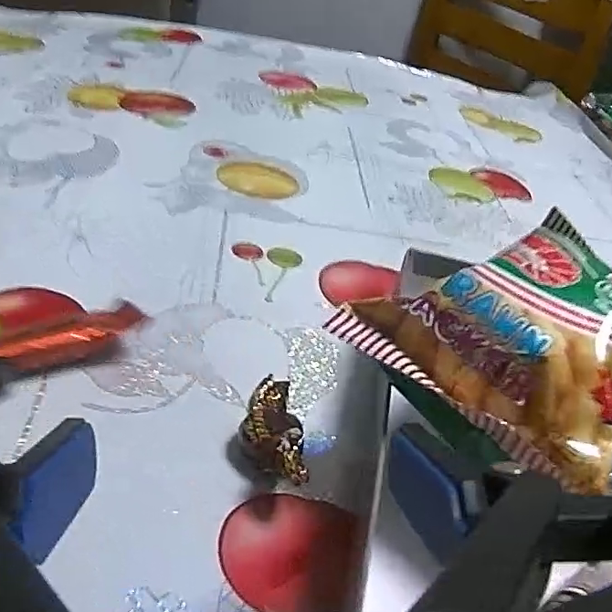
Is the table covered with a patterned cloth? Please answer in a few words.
Yes, it is.
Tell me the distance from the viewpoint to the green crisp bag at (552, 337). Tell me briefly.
Around 0.184 m.
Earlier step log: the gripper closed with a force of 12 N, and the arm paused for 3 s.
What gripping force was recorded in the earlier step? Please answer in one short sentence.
The recorded gripping force was 12 N.
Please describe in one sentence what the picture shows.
The picture shows a gripper above a table with a patterned cloth, on which there are wrapped items and a snack packet resting on a pale box or tray.
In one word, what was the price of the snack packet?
Unknown.
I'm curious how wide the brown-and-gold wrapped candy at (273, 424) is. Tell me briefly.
My estimate is 0.023 m.
